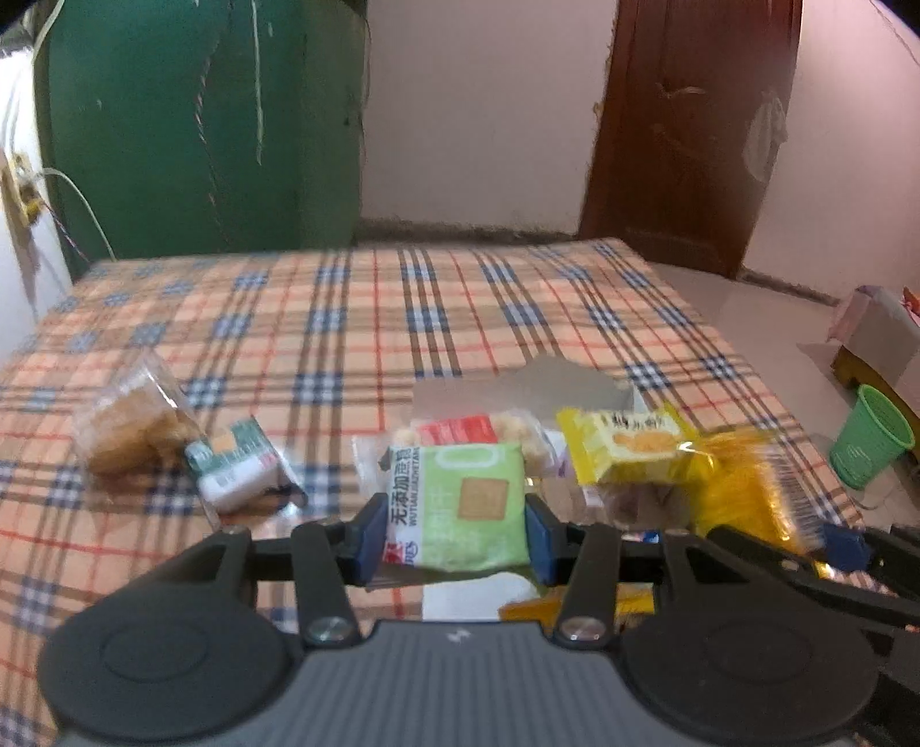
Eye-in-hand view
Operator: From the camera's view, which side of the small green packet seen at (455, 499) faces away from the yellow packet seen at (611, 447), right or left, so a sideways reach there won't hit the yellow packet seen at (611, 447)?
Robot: left
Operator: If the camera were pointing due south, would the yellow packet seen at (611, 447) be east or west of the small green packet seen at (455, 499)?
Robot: west
